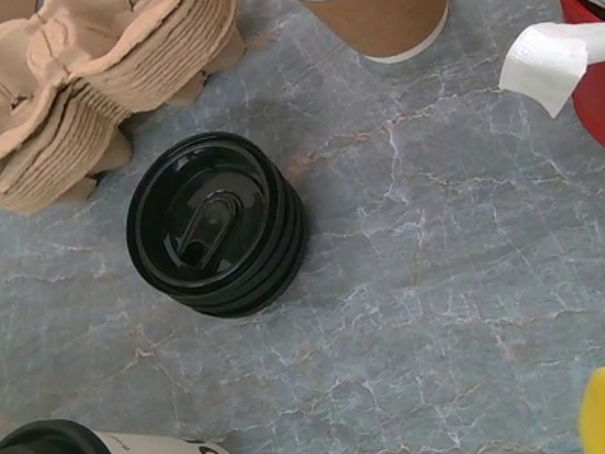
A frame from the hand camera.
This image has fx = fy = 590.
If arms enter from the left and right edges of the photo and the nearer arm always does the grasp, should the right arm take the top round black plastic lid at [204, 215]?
no

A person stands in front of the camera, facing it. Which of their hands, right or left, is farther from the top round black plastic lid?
left

